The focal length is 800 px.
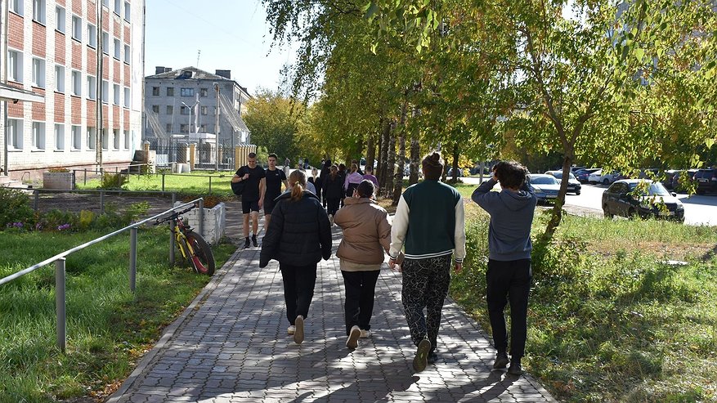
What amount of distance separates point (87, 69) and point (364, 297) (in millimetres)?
40104

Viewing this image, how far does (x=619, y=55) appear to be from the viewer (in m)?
9.38

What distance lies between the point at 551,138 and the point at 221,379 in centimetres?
753

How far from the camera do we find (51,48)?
38.4m

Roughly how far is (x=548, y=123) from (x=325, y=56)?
13.4 metres

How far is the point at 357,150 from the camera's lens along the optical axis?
1736 inches

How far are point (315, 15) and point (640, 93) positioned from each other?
1352cm

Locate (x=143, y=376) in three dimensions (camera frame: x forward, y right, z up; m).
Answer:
(6.20, -1.66, -1.35)

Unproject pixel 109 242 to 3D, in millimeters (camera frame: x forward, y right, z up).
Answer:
(15695, -4870, -798)

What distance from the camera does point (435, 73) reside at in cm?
1227

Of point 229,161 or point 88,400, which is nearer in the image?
point 88,400

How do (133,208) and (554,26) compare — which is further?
(133,208)

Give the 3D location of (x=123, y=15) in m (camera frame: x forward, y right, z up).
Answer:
(52.28, -15.26, 12.13)

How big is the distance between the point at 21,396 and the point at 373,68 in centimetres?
1691

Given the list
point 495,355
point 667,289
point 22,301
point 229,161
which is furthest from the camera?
point 229,161

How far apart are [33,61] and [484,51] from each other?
30799 mm

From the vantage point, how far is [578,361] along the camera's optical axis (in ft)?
23.5

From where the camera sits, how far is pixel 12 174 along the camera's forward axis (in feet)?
109

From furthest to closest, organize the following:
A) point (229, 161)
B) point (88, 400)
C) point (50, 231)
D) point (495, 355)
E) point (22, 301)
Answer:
point (229, 161), point (50, 231), point (22, 301), point (495, 355), point (88, 400)

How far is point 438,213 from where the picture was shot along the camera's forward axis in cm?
687

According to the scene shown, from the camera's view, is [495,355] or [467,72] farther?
[467,72]

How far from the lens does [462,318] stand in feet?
30.1

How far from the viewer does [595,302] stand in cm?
968
